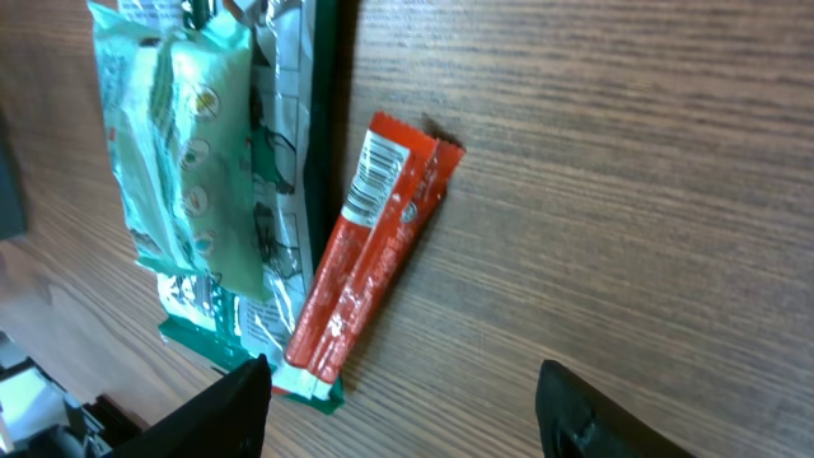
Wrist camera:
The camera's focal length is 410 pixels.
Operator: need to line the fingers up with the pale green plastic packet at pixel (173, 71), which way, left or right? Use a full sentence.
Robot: Relative to the gripper, the pale green plastic packet at pixel (173, 71) is on the left.
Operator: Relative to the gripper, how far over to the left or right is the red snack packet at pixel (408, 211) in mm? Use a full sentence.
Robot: For the fingers to line up with the red snack packet at pixel (408, 211), the hand should shift 2 mm right.
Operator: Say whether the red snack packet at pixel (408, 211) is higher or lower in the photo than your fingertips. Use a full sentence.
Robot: In the photo, the red snack packet at pixel (408, 211) appears higher than the fingertips.
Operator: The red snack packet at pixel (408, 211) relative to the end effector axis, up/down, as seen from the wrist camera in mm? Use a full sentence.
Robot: The up/down move of the end effector in its own frame that lines it up with the red snack packet at pixel (408, 211) is 16 mm up.
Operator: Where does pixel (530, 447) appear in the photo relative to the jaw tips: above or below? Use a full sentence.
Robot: Pixel (530, 447) appears below the jaw tips in the photo.
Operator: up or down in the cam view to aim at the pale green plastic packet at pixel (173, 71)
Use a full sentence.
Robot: From the wrist cam's viewpoint, getting the tool on the pale green plastic packet at pixel (173, 71) means going up.
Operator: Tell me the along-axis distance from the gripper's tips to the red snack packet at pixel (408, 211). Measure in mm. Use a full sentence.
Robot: Projected onto the approach axis, the distance from the fingertips to the red snack packet at pixel (408, 211) comes to 64 mm.
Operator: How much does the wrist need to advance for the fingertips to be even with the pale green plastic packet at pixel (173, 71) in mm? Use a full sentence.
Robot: Only counting the approach direction, the pale green plastic packet at pixel (173, 71) is forward of the fingertip plane by 81 mm.
